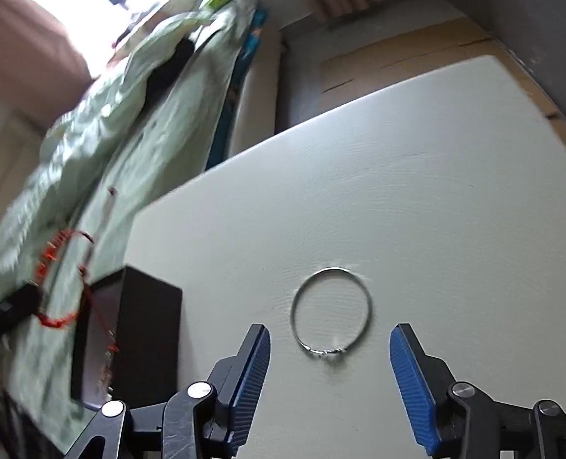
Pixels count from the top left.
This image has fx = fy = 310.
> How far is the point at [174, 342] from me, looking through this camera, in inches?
Roughly 8.8 inches.
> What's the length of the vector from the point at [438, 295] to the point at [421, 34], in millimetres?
About 1208 millimetres apart.
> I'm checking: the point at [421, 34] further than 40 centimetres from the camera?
Yes.
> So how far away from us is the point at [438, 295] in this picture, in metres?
That's 0.131 metres.
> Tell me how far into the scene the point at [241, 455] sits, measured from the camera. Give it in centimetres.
I'd estimate 15.0 centimetres.
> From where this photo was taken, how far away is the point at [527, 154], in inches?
5.0 inches or so.
